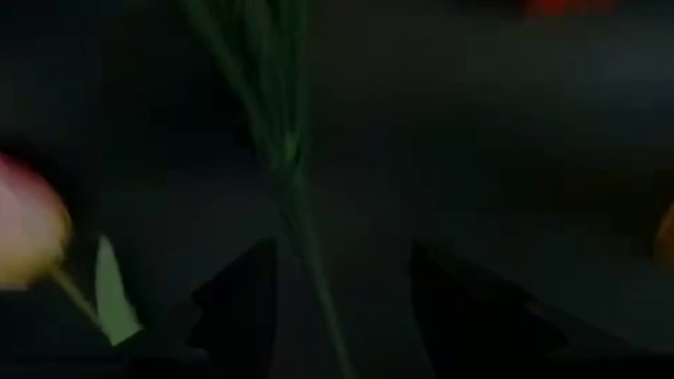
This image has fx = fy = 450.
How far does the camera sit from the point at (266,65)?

I'd say 0.175 m.

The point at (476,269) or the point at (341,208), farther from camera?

The point at (341,208) is more distant.

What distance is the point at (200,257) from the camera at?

Around 0.203 m.

